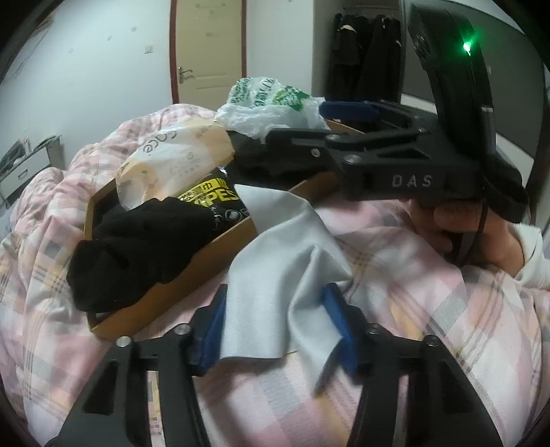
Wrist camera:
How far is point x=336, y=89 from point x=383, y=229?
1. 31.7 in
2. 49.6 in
2.
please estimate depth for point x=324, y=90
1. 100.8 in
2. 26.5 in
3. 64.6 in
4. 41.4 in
4.
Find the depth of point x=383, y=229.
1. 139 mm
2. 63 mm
1.
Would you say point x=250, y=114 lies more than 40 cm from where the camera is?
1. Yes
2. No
2.
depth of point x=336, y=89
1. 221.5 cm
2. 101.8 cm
2.
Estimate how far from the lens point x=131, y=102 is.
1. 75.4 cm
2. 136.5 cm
2.
